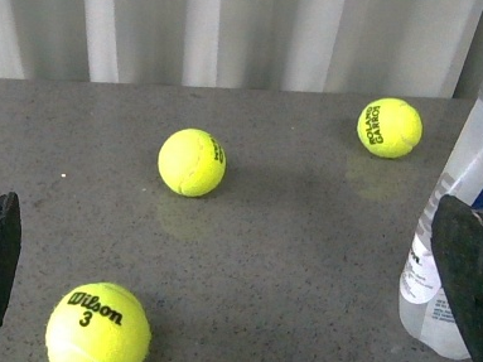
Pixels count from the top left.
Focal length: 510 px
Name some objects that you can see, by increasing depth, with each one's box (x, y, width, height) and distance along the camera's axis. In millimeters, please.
1. yellow tennis ball: [158, 129, 68, 68], 481 mm
2. yellow tennis ball: [357, 98, 65, 61], 558 mm

